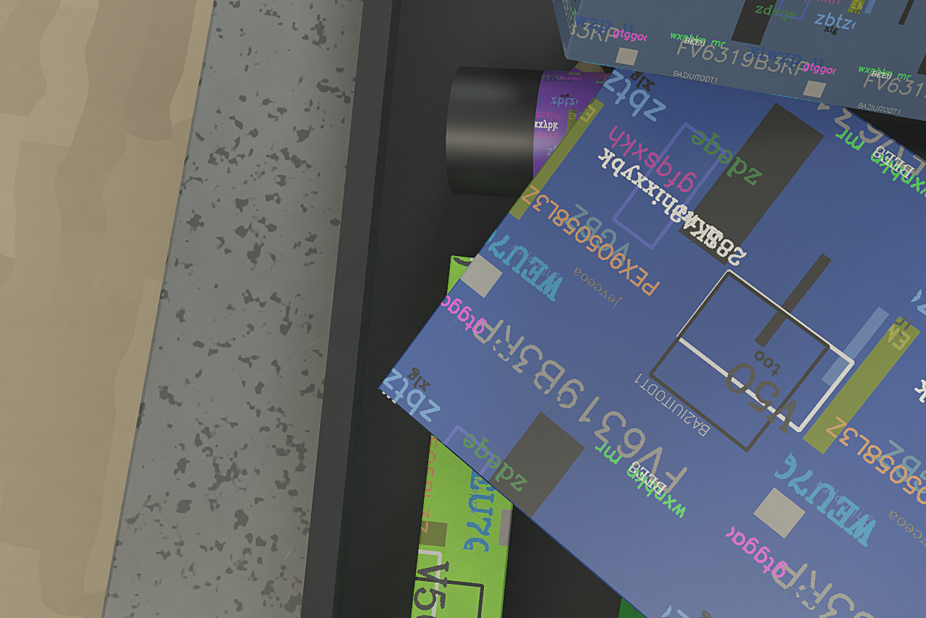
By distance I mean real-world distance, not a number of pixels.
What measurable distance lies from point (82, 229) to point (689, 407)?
3.849 ft

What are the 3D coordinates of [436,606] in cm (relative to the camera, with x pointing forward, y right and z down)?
(63.2, -1.2, 13.2)

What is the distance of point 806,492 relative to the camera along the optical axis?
54.4 cm

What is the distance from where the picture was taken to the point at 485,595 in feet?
2.078

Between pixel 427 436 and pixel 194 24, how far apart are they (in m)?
1.078

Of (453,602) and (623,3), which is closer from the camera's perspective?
(623,3)

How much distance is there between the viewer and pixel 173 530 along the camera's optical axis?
682 mm

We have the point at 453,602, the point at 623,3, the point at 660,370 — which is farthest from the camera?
the point at 453,602

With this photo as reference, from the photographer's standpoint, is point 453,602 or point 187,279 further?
point 187,279

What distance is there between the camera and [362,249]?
2.072 ft

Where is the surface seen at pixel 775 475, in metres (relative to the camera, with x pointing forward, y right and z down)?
(0.548, 0.120, 0.064)

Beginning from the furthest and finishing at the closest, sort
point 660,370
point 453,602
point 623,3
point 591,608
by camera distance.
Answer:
1. point 591,608
2. point 453,602
3. point 660,370
4. point 623,3

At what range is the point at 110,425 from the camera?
5.150ft

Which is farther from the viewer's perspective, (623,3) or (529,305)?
(529,305)

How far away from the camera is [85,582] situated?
1.540m

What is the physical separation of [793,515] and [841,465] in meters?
0.026

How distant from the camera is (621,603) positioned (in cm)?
66.7

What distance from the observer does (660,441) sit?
1.850 ft

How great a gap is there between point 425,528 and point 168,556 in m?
0.132

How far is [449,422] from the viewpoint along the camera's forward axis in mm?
593

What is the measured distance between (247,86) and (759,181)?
0.283 m

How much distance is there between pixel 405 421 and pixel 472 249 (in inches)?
3.60

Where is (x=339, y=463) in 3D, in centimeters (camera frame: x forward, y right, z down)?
(61.5, -5.3, 6.7)
